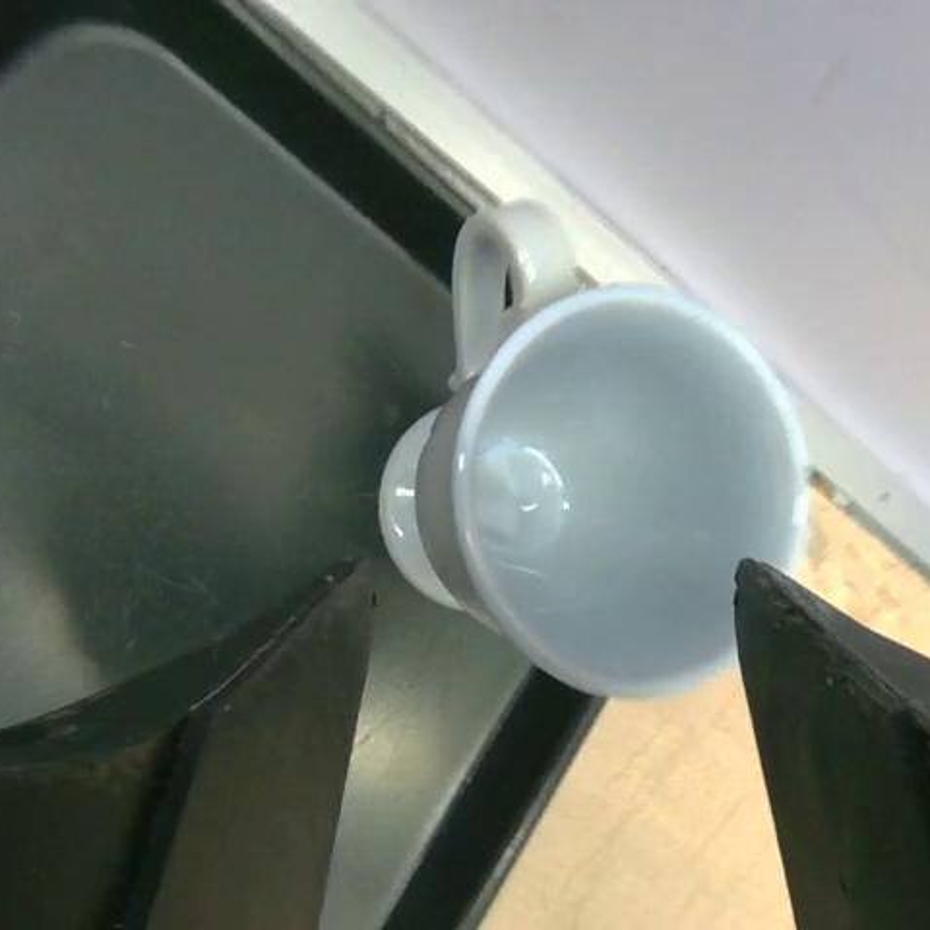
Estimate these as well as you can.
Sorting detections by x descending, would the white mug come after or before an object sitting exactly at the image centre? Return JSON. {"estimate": "before"}
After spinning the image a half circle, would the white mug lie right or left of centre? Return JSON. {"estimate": "left"}
